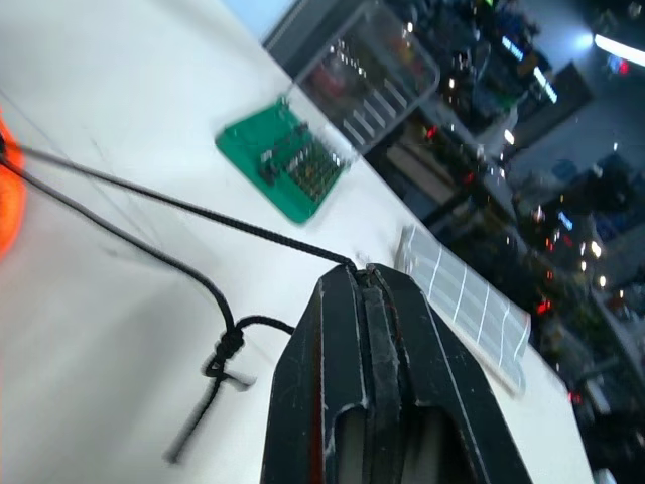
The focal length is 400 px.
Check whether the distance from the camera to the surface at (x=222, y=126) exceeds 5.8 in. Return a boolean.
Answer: True
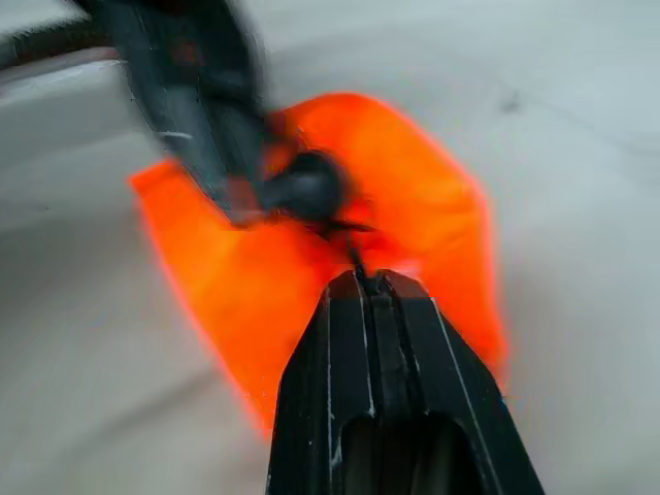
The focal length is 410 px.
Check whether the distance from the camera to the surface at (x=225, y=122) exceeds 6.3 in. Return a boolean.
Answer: False
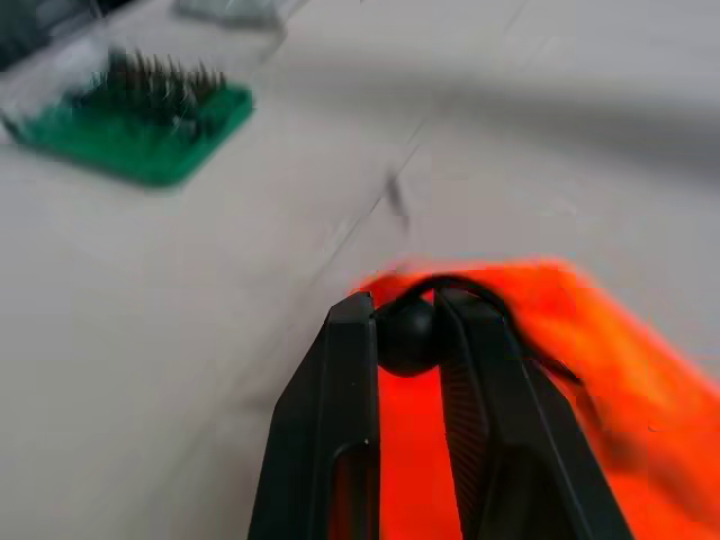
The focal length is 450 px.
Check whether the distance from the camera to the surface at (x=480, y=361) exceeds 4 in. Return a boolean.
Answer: False
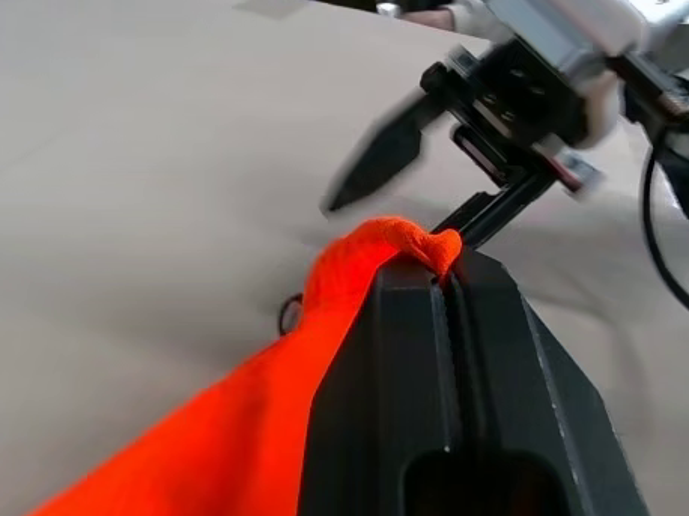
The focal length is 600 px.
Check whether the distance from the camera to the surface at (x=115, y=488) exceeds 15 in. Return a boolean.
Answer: False
